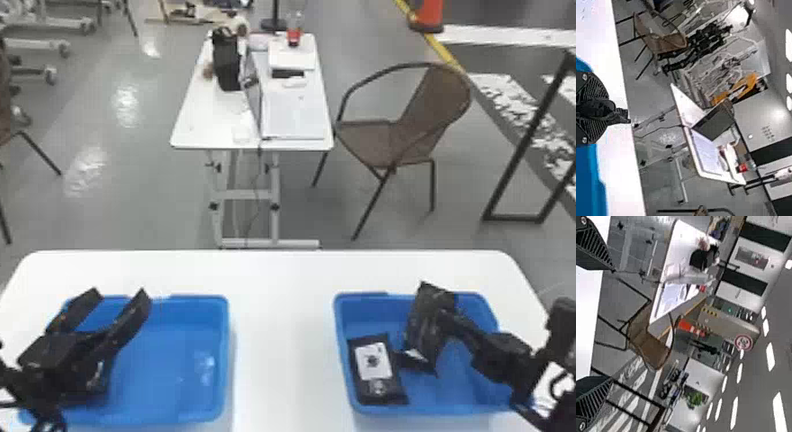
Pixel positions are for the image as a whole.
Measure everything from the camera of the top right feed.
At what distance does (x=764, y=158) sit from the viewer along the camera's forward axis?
840.5 cm

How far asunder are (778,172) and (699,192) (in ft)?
21.818

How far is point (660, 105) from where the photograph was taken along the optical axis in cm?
287.4

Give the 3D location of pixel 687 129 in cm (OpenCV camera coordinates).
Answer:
(1.4, 11.6, 107.7)

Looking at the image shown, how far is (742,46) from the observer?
5266 millimetres

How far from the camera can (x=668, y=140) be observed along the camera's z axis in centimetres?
261.3

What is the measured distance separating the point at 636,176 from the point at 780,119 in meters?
8.661

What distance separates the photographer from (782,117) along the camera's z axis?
8107mm

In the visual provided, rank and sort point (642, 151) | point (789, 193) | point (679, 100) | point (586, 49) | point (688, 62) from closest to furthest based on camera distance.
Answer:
point (586, 49) → point (679, 100) → point (642, 151) → point (688, 62) → point (789, 193)

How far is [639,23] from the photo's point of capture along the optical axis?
2081mm

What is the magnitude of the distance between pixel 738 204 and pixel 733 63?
3.102 meters

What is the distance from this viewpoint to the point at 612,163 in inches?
15.27

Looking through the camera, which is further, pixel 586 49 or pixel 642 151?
pixel 642 151

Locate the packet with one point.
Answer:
(621, 118)

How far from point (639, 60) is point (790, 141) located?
7439mm

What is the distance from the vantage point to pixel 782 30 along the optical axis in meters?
5.186

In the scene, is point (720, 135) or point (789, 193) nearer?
point (720, 135)

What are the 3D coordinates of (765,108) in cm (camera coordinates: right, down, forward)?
(332.6, 1.8, 828.6)
